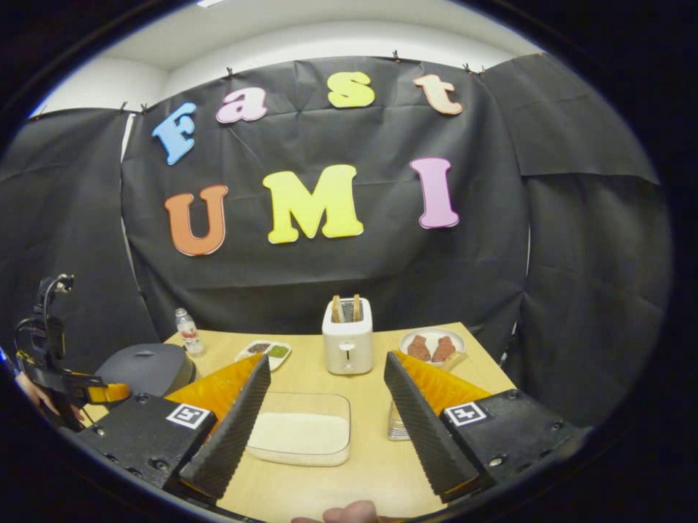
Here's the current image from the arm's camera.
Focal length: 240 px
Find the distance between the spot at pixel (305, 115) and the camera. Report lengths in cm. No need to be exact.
75

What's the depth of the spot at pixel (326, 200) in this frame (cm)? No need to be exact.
83

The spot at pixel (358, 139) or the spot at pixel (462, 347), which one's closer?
spot at pixel (462, 347)

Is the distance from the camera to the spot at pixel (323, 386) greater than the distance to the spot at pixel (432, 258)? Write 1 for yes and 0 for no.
0

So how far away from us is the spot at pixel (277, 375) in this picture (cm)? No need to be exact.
54

